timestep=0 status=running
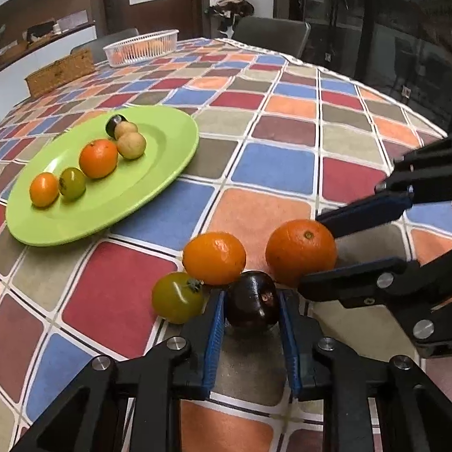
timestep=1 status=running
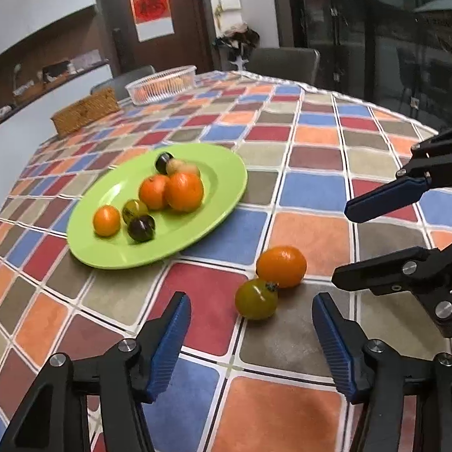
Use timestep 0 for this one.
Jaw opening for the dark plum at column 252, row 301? ~2.5 cm
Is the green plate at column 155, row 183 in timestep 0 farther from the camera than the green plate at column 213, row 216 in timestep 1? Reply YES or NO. NO
